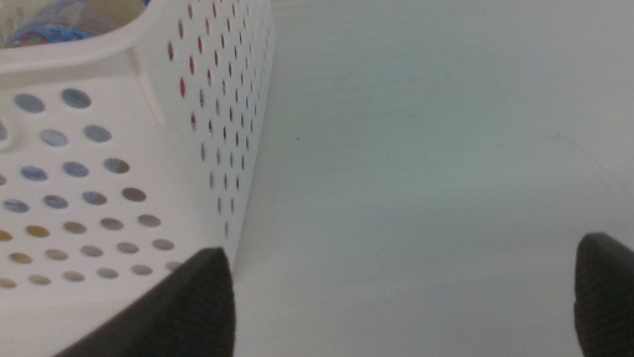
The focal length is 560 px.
What's the move from fingertips to the bottle seen at 100,6, per gripper axis? Use cm.
Left: 15.7 cm, up: 2.9 cm, forward: 20.2 cm

